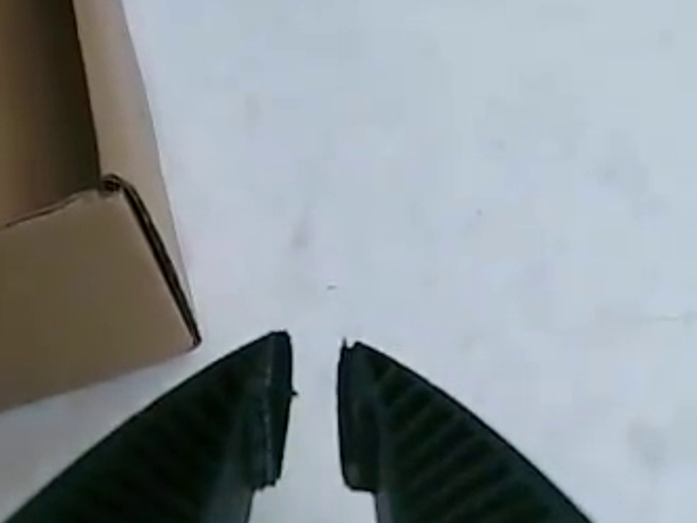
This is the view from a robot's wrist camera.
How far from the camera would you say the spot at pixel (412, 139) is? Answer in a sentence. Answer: In camera coordinates, the spot at pixel (412, 139) has a depth of 25 cm.
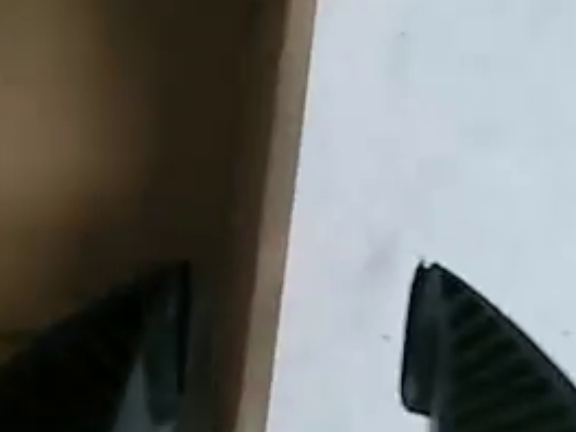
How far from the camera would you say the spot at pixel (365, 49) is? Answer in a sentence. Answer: In camera coordinates, the spot at pixel (365, 49) has a depth of 20 cm.
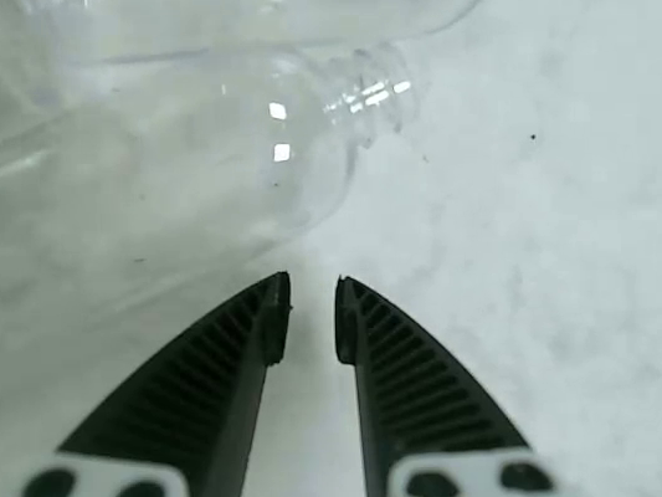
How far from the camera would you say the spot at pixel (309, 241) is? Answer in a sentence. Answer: In camera coordinates, the spot at pixel (309, 241) has a depth of 14 cm.
